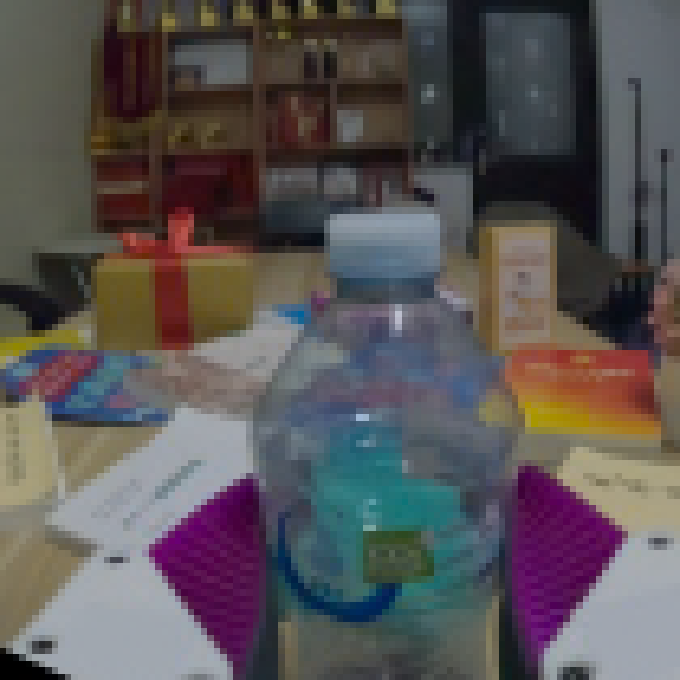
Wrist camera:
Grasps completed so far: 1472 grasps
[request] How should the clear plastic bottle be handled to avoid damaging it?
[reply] Grip gently, without crushing it.
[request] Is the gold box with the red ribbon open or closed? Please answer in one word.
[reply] Closed
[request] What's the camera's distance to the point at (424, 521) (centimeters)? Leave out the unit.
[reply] 10
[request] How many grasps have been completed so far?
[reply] 1472 grasps
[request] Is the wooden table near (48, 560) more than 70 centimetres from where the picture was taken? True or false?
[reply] False
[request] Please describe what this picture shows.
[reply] A clear plastic bottle with a pale cap stands before the purple fingers of a gripper, above a wooden table scattered with papers, boxes and other items, with a shelving unit in the background.
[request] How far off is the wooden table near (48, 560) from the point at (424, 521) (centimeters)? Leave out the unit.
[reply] 30
